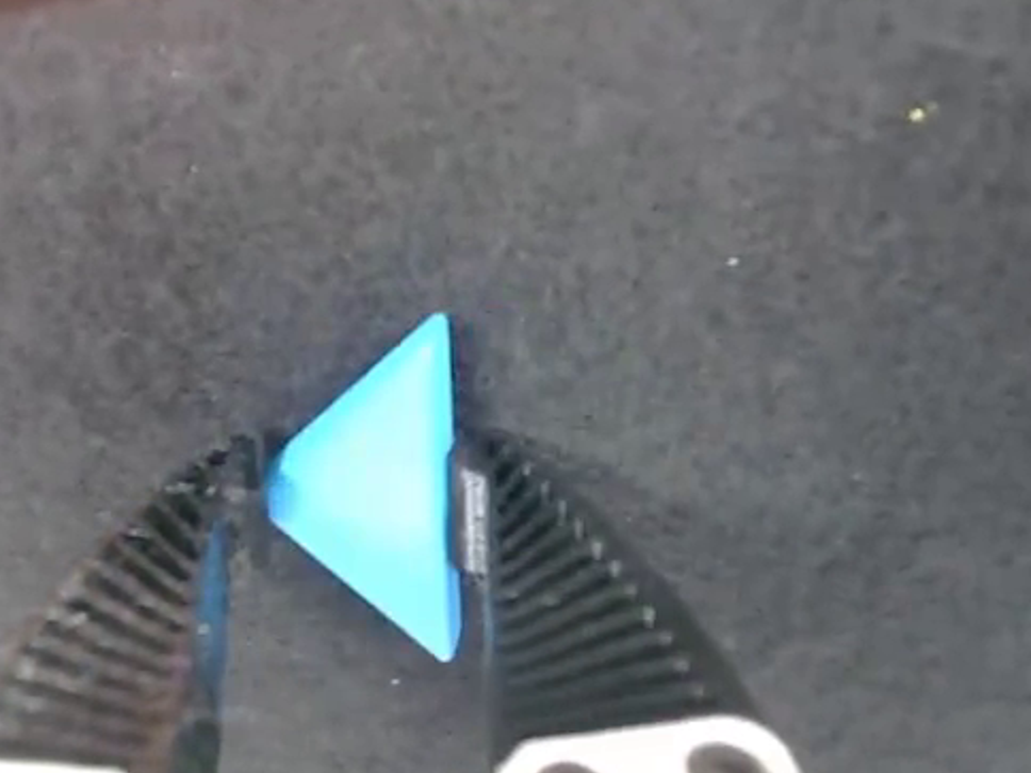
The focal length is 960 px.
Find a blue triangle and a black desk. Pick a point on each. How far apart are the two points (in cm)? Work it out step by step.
Blue triangle: pixel (386, 499), depth ≈ 11.5 cm
Black desk: pixel (827, 158), depth ≈ 9.9 cm
Gap in the image plane ≈ 5.9 cm
Depth gap = 11.5 - 9.9 = 1.6 cm
Distance = √(gap in the image plane² + depth gap²) = √(5.9² + 1.6²) = 6.1 cm
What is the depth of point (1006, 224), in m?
0.10
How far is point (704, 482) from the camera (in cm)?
11.9
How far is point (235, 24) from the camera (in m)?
0.10
